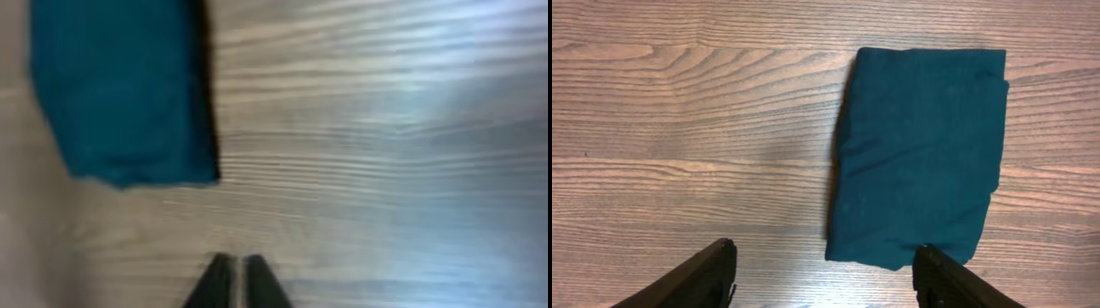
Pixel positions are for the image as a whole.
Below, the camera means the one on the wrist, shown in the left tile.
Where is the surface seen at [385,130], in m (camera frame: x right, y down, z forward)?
(0.063, -0.013, 0.231)

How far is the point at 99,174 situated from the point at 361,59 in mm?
234

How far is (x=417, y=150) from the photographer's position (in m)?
0.226

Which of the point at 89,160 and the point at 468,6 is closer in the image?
the point at 468,6

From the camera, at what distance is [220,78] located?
276mm

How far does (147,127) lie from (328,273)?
16.3cm

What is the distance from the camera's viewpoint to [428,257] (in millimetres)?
240

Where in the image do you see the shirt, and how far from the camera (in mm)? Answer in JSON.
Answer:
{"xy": [120, 57], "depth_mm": 269}

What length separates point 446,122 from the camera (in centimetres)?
21.4

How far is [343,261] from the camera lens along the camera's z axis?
0.269 m

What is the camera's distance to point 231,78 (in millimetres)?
272

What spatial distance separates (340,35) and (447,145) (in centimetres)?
8.3

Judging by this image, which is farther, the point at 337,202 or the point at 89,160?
the point at 89,160

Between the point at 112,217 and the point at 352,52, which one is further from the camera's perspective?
the point at 112,217

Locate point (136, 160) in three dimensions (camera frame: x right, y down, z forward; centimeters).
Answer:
(-10.6, 0.5, 29.6)

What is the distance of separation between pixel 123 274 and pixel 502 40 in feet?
1.251

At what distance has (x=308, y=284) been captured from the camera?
288mm

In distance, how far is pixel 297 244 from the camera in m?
0.283
